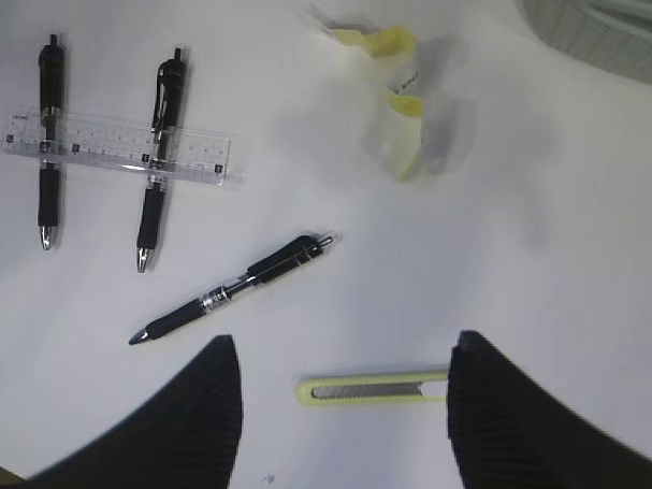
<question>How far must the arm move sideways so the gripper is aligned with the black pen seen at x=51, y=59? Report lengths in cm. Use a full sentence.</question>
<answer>Measured sideways from the fingers, the position of the black pen seen at x=51, y=59 is 19.1 cm left.</answer>
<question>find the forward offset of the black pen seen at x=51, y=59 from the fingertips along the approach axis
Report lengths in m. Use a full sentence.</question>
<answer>The remaining forward travel before the fingers are even with the black pen seen at x=51, y=59 is 0.283 m.</answer>
